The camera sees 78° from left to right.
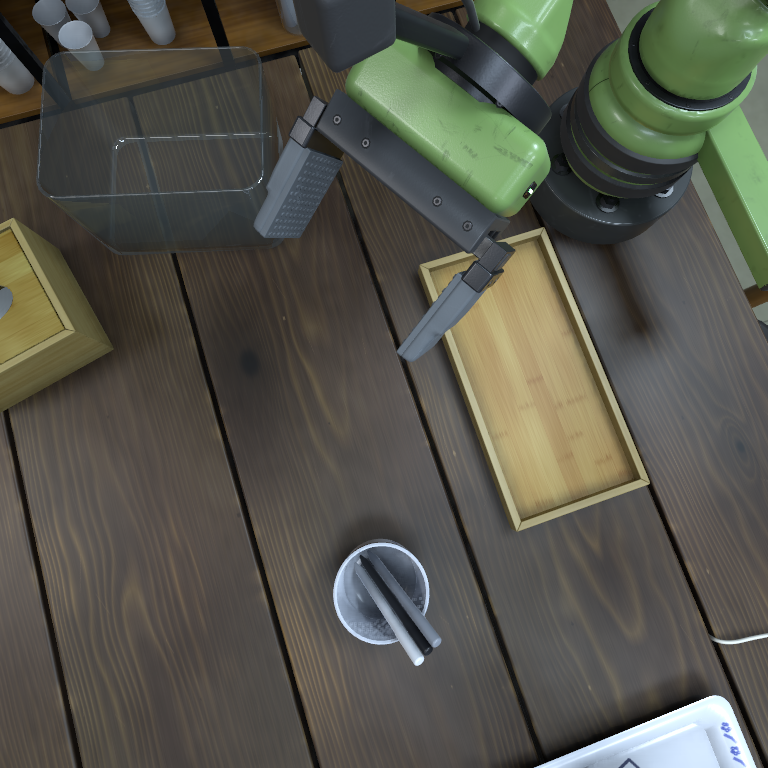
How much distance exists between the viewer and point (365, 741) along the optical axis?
0.459m

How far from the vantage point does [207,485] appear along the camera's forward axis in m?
0.495

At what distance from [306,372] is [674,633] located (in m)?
0.468

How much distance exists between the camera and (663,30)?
0.368 m

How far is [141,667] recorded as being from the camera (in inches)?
18.27

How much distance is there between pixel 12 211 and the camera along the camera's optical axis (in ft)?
1.768

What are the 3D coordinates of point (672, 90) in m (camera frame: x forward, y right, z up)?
(0.389, 0.237, 0.241)

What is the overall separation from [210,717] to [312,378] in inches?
13.60

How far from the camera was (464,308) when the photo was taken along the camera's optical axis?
0.231 meters

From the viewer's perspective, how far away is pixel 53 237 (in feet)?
1.756

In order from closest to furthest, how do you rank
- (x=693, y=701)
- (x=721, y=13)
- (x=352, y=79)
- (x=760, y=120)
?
(x=352, y=79)
(x=721, y=13)
(x=693, y=701)
(x=760, y=120)

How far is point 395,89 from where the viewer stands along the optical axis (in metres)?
0.206

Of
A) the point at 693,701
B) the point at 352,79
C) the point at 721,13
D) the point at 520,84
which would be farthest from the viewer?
the point at 693,701

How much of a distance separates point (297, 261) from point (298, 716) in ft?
1.542

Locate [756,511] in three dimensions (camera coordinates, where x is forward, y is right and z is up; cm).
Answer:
(50.9, 40.0, -13.7)

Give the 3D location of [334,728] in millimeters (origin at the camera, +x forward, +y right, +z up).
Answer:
(460, -48, -334)

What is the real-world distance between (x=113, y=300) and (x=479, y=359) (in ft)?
1.343

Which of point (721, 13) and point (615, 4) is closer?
point (721, 13)

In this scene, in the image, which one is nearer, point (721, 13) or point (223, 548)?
point (721, 13)

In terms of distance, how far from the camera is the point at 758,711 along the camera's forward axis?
475 mm

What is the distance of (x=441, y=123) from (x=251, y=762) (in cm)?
55.6

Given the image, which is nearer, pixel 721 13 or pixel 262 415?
pixel 721 13

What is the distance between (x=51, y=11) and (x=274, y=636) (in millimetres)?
1711
